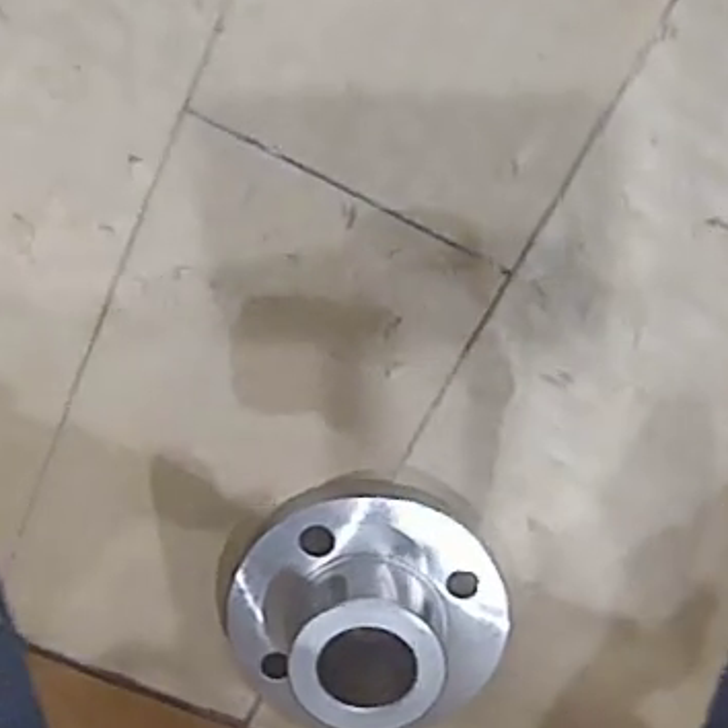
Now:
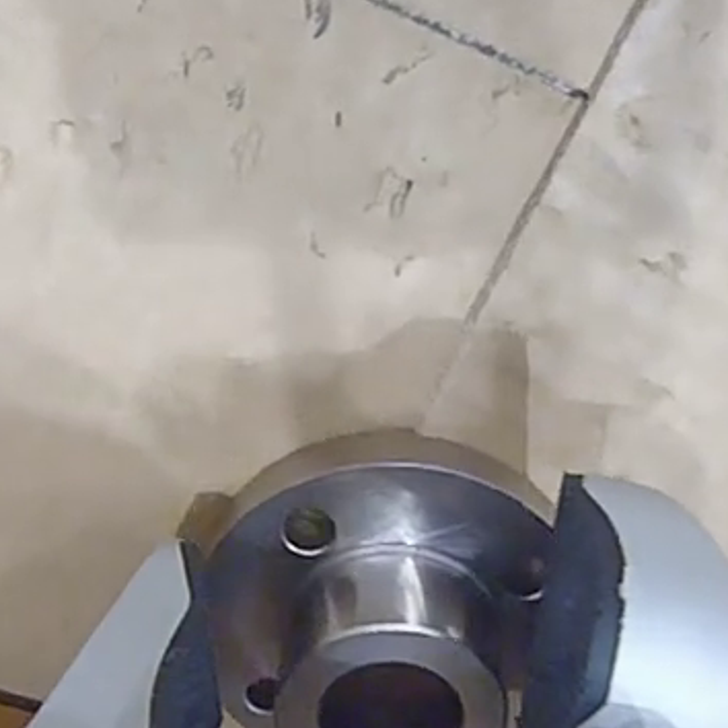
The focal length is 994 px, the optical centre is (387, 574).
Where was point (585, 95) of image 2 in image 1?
[509, 273]
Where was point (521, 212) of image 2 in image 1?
[468, 342]
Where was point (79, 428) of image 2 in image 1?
[163, 463]
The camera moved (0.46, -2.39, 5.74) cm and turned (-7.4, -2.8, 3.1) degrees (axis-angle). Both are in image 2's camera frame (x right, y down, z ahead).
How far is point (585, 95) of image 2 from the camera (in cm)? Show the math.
Match in image 1: (509, 273)
Lens distortion: too large to triangulate
Estimated depth ≈ 10.3 cm
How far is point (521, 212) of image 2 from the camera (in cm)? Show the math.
Match in image 1: (468, 342)
Lens distortion: small
Without the rotation = (468, 342) rotated by (7.4, 2.8, -3.1) degrees = (505, 194)
Disparity in y = 194 - 212 = -18 px
Pixels from centre = 194 - 574 = -380 px
Depth = (focal length · move down - pixels from centre · move ahead) / disparity = (994 · (-2.39) - (-380) · 5.74) / (-18) = (-2375.66 - (-2181.2)) / (-18) = -194.46 / (-18) = 10.8 cm
